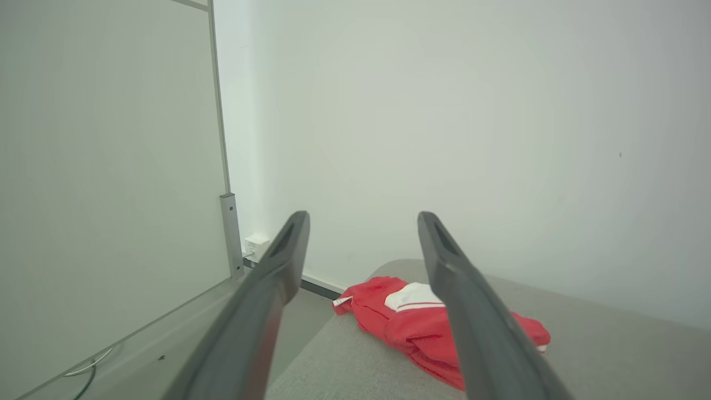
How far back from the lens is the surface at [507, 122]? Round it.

0.57 m.

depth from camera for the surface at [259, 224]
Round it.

1.01 m.

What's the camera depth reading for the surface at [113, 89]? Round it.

0.55 m.

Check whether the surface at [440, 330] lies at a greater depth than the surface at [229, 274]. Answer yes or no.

No.

